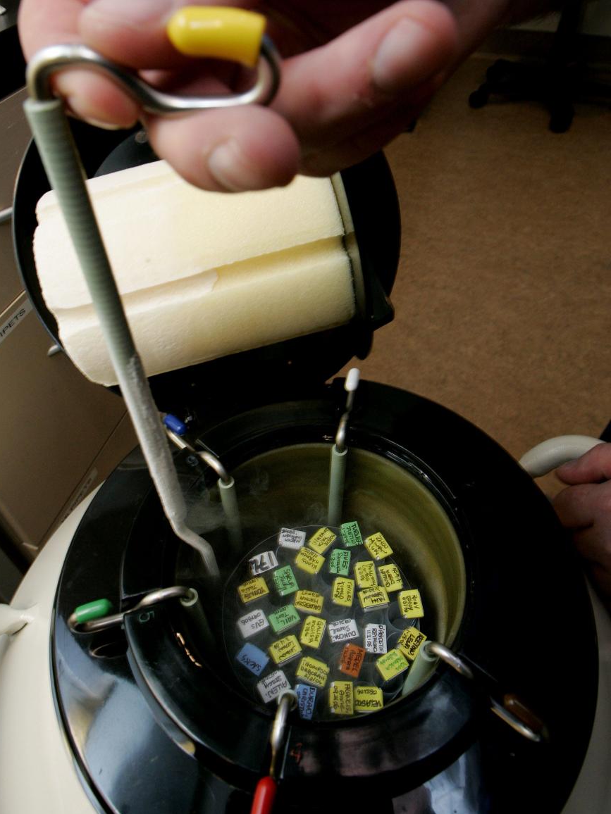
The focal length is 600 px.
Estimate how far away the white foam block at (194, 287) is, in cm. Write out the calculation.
Edge pixels: (43, 297), (342, 216)
Actual size ~ 22.1 cm
Size in the image = sqrt((342 - 43)**2 + (297 - 216)**2) = 310 px
Distance from the camera = focal length * actual size / size in the image = 600 * 22.1 / 310 = 42.8 cm
